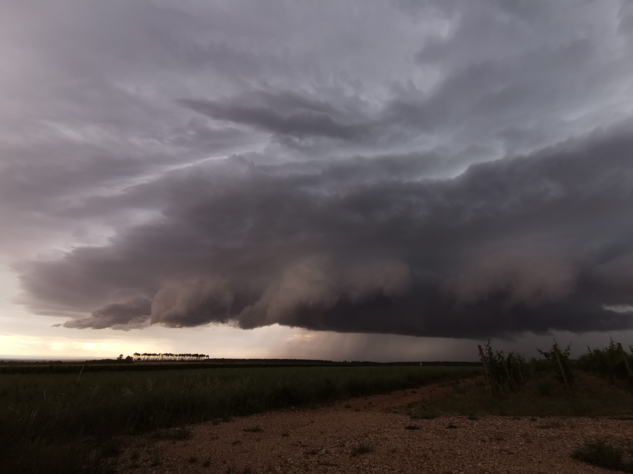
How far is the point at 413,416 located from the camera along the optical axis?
15.9 meters

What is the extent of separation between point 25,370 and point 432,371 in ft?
198

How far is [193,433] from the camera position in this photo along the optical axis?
526 inches

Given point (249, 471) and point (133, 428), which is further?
point (133, 428)

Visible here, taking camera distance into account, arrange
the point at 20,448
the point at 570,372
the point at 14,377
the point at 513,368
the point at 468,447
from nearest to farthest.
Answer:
the point at 20,448 → the point at 468,447 → the point at 570,372 → the point at 513,368 → the point at 14,377

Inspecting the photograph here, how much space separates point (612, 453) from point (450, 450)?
3.65 m

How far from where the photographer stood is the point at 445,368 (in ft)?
242

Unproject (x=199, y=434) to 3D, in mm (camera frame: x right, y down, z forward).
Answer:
(-4350, 7363, 13102)

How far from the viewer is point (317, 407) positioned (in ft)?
71.6

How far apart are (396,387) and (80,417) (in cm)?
3157

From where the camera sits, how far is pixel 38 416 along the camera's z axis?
11.4 m

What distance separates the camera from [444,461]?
8789 millimetres

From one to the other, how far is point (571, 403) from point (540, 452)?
10793mm

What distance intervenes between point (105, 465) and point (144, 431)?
5.47m

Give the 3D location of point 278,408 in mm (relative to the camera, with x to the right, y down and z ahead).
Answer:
(-2273, 10155, 20844)

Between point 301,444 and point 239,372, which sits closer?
point 301,444

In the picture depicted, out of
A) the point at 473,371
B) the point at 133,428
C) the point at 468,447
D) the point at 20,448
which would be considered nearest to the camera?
the point at 20,448

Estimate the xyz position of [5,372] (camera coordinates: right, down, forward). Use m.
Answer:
(-42.65, 18.62, 48.28)

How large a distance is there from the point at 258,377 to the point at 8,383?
22153 millimetres

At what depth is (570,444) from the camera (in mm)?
9750

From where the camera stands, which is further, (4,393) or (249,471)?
(4,393)

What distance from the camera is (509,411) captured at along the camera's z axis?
624 inches

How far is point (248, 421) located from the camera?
16.2 metres
